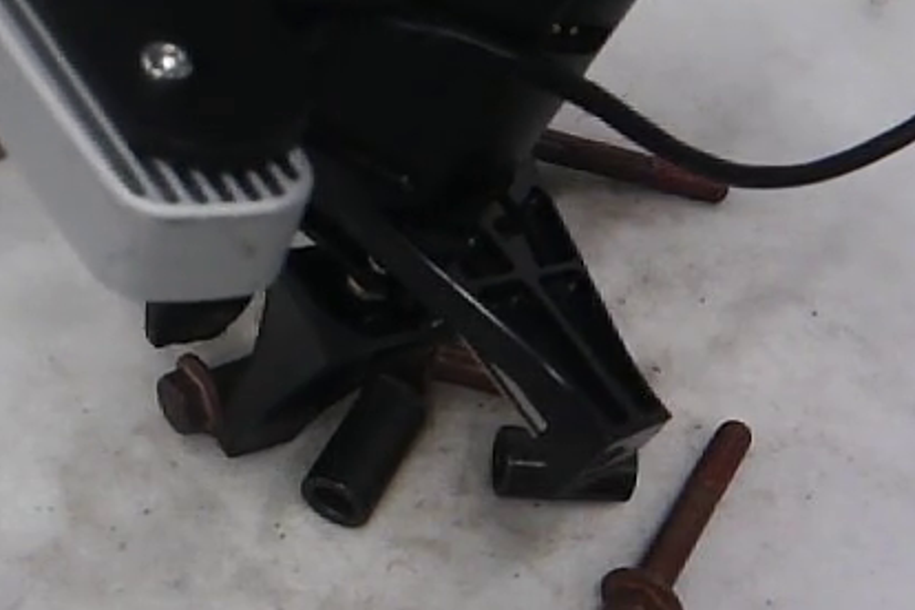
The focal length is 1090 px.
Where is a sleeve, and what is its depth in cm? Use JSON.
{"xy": [361, 451], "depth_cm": 25.5}
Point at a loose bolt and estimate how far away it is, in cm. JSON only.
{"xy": [677, 538], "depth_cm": 26.7}
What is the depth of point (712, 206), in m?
0.346
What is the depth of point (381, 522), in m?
0.262
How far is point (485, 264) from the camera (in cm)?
19.3
